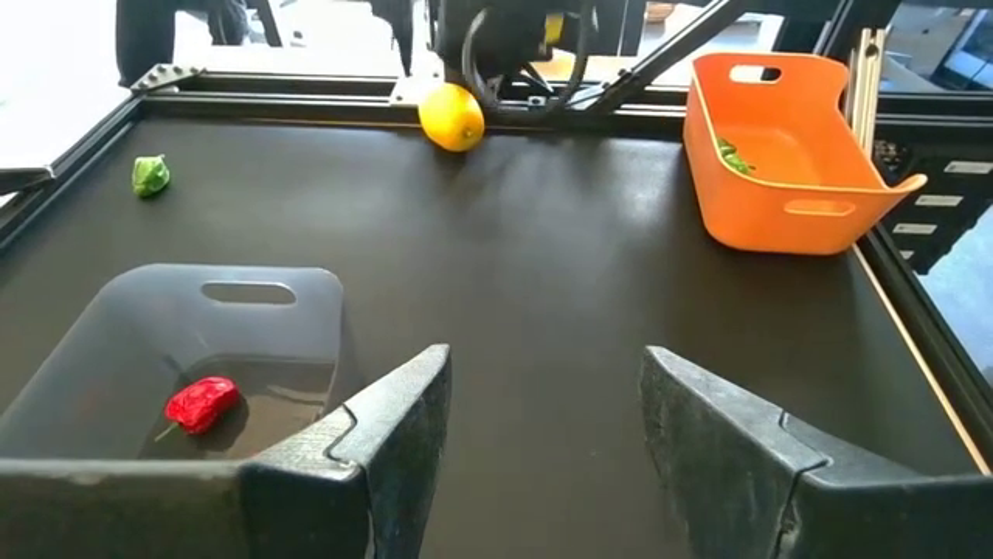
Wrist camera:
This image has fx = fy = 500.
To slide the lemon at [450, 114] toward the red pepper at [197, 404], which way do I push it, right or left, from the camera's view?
left

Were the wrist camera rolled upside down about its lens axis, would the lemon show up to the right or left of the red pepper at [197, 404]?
left

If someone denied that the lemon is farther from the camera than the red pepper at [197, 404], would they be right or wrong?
wrong

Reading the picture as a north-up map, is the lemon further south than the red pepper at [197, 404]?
no

